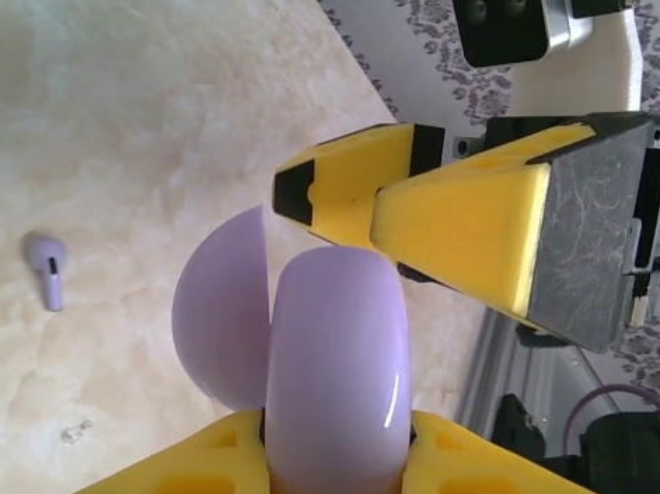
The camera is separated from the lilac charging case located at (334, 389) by 6.9 cm.
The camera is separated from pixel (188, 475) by 7.2 cm.
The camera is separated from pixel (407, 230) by 13.0 cm.
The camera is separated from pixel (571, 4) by 17.3 cm.
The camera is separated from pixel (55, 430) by 22.5 cm.
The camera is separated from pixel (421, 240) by 12.9 cm.
